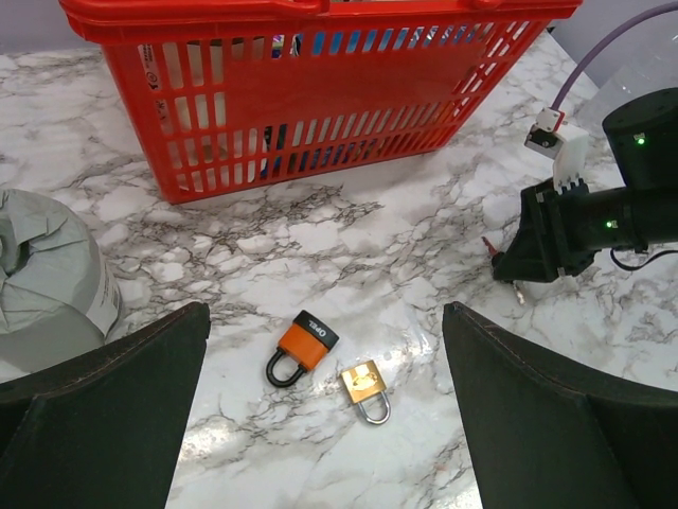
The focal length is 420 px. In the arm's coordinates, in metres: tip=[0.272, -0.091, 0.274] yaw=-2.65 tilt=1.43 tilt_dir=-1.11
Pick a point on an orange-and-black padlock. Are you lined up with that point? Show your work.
Orange-and-black padlock: pixel (307, 341)
Spot straight below the gripper: (271, 432)
Error right in the picture ≈ 0.025 m
Error up in the picture ≈ 0.077 m
Picture right, in the arm's axes = (cos(yaw), sin(yaw)) = (cos(-2.65), sin(-2.65)) = (-0.882, -0.472)
Picture up, in the arm's axes = (-sin(yaw), cos(yaw)) = (0.472, -0.882)
Move = error right * picture right + error up * picture up = 0.025 * (-0.882, -0.472) + 0.077 * (0.472, -0.882) = (0.014, -0.080) m
Target = tip + move = (0.272, -0.091) + (0.014, -0.080) = (0.286, -0.171) m
Distance to move = sqrt(0.014^2 + (-0.080)^2) = 0.081 m
Lined up (within 0.02 m)? 0.081 >= 0.02, so no
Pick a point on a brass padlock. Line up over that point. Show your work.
Brass padlock: pixel (363, 381)
Spot straight below the gripper: (271, 432)
Error right in the picture ≈ 0.082 m
Error up in the picture ≈ 0.048 m
Picture right, in the arm's axes = (cos(yaw), sin(yaw)) = (cos(-2.65), sin(-2.65)) = (-0.882, -0.472)
Picture up, in the arm's axes = (-sin(yaw), cos(yaw)) = (0.472, -0.882)
Move = error right * picture right + error up * picture up = 0.082 * (-0.882, -0.472) + 0.048 * (0.472, -0.882) = (-0.050, -0.081) m
Target = tip + move = (0.272, -0.091) + (-0.050, -0.081) = (0.222, -0.172) m
Distance to move = sqrt((-0.050)^2 + (-0.081)^2) = 0.095 m
Lined up already (within 0.02 m)? 0.095 >= 0.02, so no
